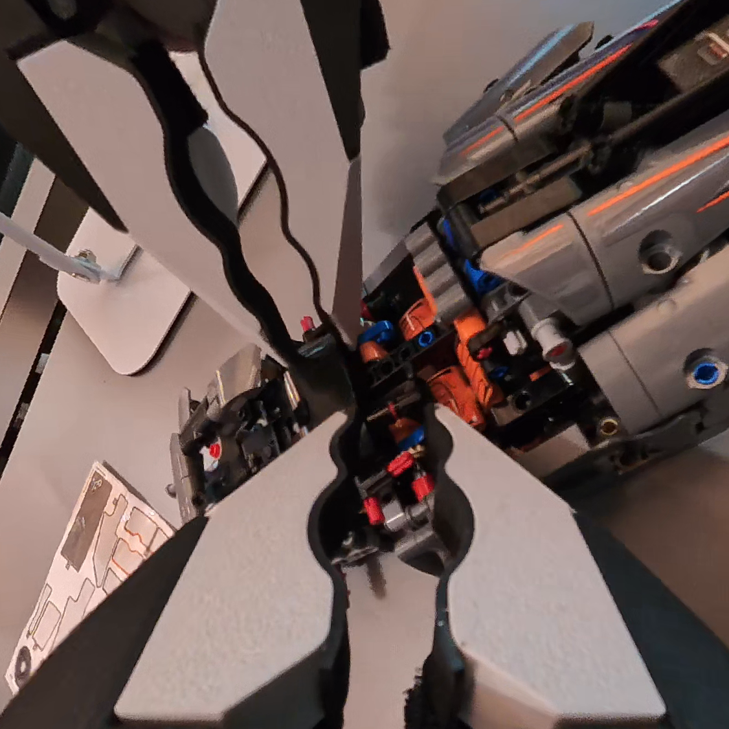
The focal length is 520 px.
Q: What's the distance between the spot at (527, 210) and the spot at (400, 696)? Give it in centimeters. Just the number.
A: 15.7
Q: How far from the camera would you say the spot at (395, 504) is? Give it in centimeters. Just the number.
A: 15.8
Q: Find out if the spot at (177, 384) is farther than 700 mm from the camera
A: No
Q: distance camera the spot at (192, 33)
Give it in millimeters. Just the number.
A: 146
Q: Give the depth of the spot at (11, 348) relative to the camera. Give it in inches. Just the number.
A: 17.7
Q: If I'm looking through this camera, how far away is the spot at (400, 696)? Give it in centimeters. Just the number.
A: 16.3
